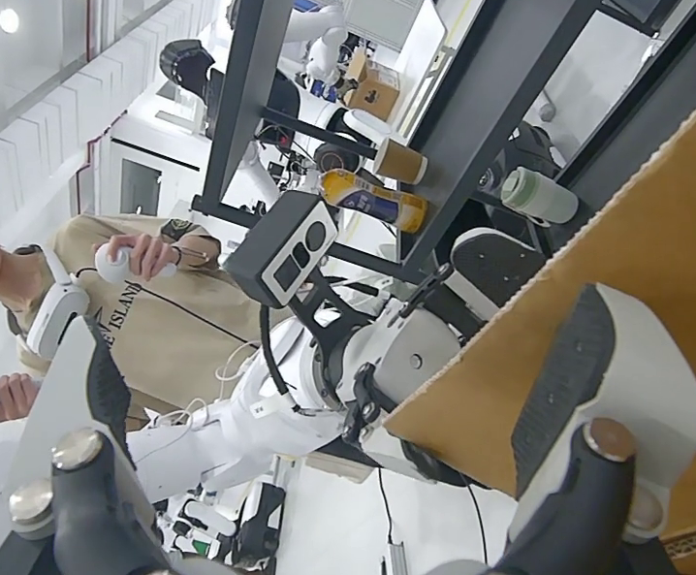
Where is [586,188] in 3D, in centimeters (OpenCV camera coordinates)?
(46.8, -18.4, 91.7)

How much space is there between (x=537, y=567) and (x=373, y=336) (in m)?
0.219

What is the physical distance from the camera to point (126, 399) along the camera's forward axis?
105 millimetres

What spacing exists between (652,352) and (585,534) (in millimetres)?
35

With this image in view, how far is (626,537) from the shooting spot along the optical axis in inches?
3.09

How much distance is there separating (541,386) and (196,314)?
0.930m

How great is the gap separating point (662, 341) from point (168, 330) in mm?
957

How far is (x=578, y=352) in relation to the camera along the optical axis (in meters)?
0.090

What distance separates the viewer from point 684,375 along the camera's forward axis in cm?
7.9

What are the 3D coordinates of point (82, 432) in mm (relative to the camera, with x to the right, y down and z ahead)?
(-45, 25, 80)

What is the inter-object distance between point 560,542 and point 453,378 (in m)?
0.102

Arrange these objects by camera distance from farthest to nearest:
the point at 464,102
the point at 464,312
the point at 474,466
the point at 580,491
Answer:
1. the point at 464,102
2. the point at 464,312
3. the point at 474,466
4. the point at 580,491

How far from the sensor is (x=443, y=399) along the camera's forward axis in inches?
6.89

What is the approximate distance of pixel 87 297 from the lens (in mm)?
929

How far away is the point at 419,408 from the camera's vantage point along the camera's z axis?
0.187m

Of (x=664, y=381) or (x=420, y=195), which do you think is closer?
(x=664, y=381)

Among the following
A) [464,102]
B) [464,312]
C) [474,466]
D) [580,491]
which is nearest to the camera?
[580,491]

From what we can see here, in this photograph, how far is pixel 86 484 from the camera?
2.81 inches

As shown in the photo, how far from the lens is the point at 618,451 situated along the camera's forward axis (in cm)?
7.0

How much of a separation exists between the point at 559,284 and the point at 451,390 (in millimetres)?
63

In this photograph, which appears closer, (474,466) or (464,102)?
(474,466)

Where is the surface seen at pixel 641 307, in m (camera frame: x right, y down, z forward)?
(0.056, 0.005, 0.090)
